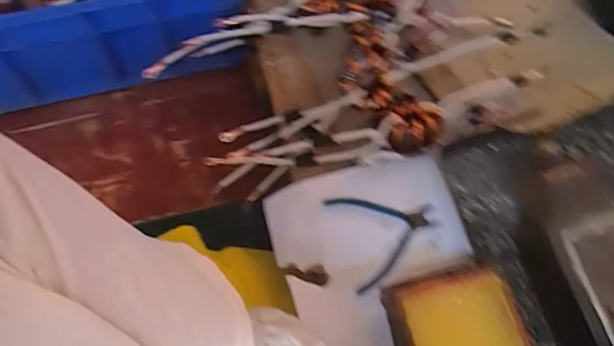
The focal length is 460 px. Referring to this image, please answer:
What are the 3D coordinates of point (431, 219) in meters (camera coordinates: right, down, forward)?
(0.164, 0.062, 0.619)

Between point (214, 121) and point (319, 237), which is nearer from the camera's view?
point (319, 237)

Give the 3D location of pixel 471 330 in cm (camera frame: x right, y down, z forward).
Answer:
(17.8, 17.1, 50.3)

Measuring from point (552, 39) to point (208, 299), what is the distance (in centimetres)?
71.9

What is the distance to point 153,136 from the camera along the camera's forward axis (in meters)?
0.764

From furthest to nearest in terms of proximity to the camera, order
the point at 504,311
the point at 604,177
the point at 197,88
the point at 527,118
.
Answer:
the point at 197,88 → the point at 527,118 → the point at 604,177 → the point at 504,311

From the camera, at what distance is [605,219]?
0.552 metres

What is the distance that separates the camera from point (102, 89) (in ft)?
2.559

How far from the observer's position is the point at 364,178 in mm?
626

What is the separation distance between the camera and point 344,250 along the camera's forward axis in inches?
23.25

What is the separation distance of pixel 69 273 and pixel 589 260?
532 mm

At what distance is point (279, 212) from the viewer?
0.612m

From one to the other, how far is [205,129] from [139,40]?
0.552 ft

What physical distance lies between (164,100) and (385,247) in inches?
18.13

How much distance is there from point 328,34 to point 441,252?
383 millimetres

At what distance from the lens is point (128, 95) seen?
31.61 inches

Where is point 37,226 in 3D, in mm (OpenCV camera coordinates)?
(-110, 22, 184)

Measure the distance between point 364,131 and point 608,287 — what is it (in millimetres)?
334

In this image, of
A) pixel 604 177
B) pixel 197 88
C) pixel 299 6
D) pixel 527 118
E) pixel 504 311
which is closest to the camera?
pixel 504 311

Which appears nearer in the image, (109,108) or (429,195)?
(429,195)

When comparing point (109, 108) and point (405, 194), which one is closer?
point (405, 194)

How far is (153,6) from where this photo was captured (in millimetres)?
658

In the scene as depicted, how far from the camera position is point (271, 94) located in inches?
28.49
